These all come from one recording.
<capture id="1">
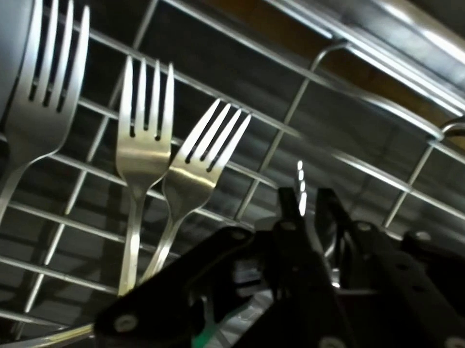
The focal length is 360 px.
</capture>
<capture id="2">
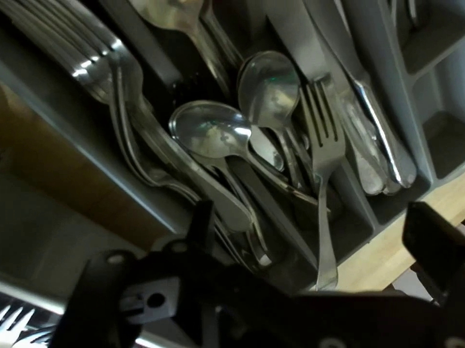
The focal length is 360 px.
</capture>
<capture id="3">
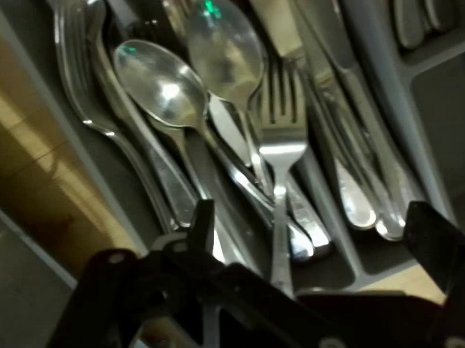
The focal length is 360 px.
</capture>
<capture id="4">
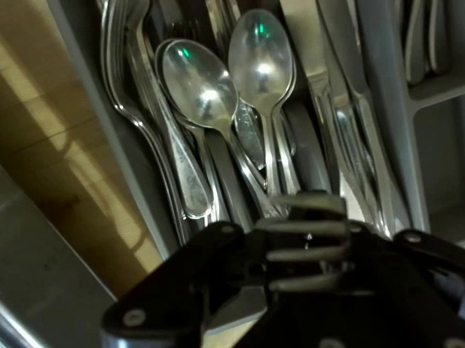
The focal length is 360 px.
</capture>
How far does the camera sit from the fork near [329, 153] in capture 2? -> Roughly 24.3 centimetres.
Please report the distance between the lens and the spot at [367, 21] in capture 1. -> Roughly 13.9 centimetres.
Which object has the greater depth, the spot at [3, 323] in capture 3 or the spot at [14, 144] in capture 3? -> The spot at [14, 144] in capture 3.
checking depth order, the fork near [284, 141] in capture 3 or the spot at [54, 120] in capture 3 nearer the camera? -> The fork near [284, 141] in capture 3.
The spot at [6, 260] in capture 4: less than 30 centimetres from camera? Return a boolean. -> True
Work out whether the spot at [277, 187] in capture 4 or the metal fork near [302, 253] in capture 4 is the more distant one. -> The spot at [277, 187] in capture 4.
